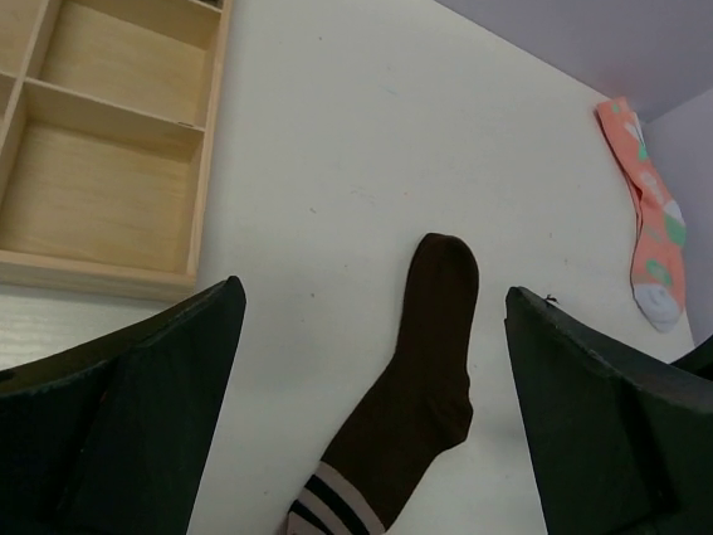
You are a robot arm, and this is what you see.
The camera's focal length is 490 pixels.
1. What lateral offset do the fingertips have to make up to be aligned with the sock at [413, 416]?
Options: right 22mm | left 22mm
right 22mm
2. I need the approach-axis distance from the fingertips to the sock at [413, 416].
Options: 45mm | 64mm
64mm
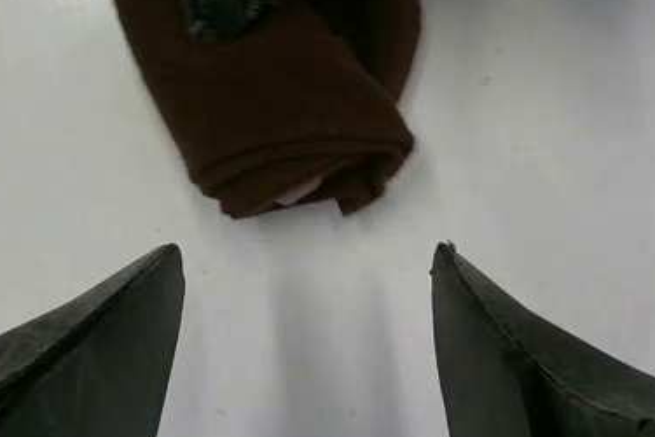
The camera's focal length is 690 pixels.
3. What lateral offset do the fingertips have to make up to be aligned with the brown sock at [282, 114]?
Left 7mm.
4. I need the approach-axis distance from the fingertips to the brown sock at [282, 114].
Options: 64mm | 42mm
42mm
